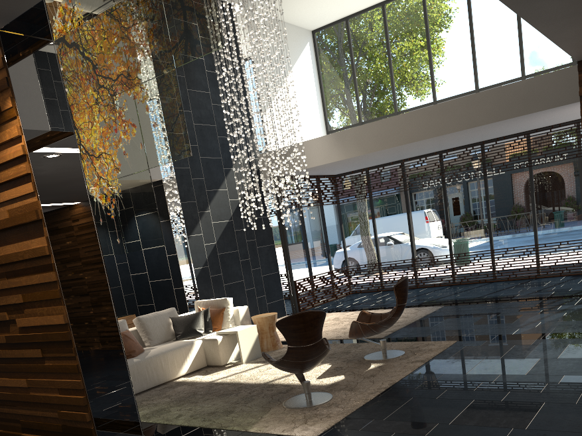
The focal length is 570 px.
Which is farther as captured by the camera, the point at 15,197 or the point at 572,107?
the point at 572,107

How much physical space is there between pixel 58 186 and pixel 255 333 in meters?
4.95

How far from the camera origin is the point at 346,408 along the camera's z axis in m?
4.86

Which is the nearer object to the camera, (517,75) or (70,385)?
(70,385)

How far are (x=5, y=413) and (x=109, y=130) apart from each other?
222cm

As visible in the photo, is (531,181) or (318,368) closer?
(318,368)

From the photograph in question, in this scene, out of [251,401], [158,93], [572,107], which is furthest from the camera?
[572,107]

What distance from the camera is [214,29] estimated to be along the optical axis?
3951 mm

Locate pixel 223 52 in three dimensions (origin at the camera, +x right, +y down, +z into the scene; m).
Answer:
(-1.22, -2.93, 11.40)

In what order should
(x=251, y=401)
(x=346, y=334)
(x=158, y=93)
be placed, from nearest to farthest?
1. (x=158, y=93)
2. (x=251, y=401)
3. (x=346, y=334)

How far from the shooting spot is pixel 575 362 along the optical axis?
17.0ft

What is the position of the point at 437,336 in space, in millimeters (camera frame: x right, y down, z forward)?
(1919, 1526, 7302)

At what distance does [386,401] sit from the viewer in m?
4.91

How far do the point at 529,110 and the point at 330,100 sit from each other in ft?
18.2

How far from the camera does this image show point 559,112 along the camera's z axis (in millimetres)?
9552

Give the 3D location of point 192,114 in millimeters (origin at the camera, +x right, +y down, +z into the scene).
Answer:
(-1671, -1711, 10481)

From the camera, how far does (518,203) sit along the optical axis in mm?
11472

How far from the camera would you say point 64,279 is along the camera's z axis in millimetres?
3145

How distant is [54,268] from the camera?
3113mm

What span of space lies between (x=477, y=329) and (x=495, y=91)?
3.98m

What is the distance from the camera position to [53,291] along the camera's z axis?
3.13m

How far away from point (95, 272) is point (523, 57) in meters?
10.2

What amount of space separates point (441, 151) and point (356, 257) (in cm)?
304
